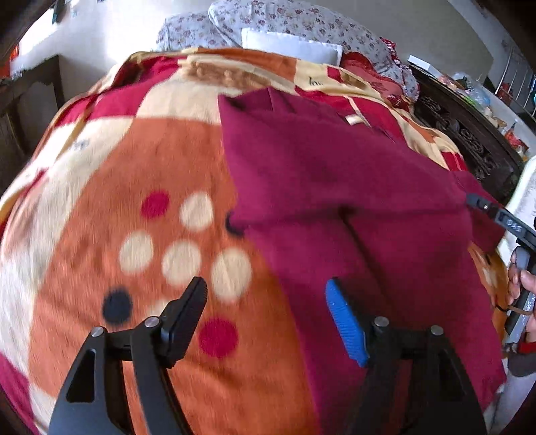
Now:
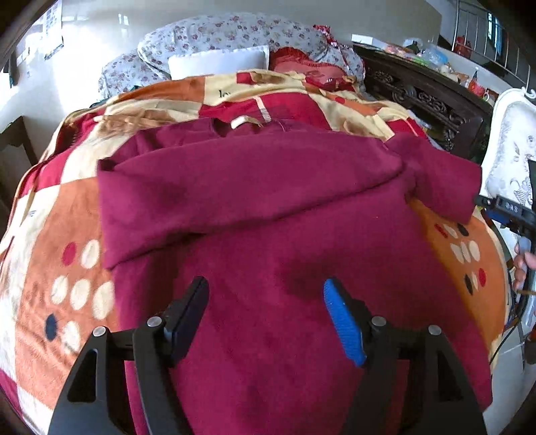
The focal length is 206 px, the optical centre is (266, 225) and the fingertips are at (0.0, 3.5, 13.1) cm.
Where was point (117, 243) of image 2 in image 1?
[270, 200]
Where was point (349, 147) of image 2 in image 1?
[438, 173]
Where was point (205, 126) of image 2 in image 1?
[330, 111]
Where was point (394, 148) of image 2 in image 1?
[461, 183]
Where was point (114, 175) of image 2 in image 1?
[253, 121]
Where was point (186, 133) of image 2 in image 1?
[320, 110]
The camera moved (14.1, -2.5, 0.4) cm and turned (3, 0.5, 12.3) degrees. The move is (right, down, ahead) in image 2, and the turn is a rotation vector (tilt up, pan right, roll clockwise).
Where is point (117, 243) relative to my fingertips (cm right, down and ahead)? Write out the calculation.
In image 1: (270, 200)
Lens distortion: too large to triangulate
Depth by eye ≈ 15.7 cm
Right of the camera ≈ -14.2 cm
Down from the camera ≈ 1.8 cm
From the fingertips = (right, down, depth) − fingertips = (-14.2, 1.8, 15.7) − (0.0, 3.5, 13.1) = (-14.2, -1.7, 2.6) cm
Is that point where the fingertips would close? no
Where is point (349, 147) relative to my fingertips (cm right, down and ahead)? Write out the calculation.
In image 1: (438, 173)
Lens distortion: too large to triangulate
Depth by eye ≈ 22.8 cm
Right of the camera ≈ 10.3 cm
Down from the camera ≈ -9.7 cm
From the fingertips = (right, down, depth) − fingertips = (10.3, -9.7, 22.8) − (0.0, 3.5, 13.1) = (10.3, -13.2, 9.7) cm
Is that point where the fingertips would close? no
